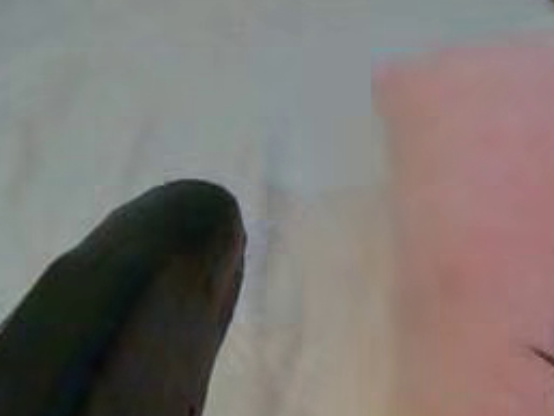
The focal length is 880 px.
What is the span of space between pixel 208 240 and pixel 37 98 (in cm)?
73.8

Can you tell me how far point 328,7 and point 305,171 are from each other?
0.37 meters

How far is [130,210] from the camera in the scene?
97 mm

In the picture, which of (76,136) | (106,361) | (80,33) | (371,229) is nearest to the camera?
(106,361)

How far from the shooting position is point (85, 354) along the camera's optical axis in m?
0.07

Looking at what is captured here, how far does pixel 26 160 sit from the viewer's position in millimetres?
695

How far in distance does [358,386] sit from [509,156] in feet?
0.46

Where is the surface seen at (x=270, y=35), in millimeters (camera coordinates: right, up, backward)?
(-5, 171, -885)

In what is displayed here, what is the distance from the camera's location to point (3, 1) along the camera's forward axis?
107.2 cm

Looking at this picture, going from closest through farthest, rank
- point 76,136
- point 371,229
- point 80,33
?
point 371,229
point 76,136
point 80,33

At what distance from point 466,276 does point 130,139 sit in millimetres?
447

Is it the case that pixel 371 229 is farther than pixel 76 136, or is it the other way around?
pixel 76 136

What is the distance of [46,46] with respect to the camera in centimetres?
91.8

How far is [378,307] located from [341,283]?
3.2 centimetres

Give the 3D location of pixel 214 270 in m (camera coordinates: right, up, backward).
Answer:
(-0.006, -0.007, -0.098)

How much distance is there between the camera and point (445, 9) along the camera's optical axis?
2.988 ft

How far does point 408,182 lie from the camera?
0.41 metres

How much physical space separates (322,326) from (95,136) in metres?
0.32

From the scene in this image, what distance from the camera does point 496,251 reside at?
1.015 feet

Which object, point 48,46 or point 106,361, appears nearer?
point 106,361

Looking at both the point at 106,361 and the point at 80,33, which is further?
the point at 80,33

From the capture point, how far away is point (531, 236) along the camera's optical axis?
1.014ft

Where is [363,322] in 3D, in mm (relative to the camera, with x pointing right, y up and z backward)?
(46, -60, -469)
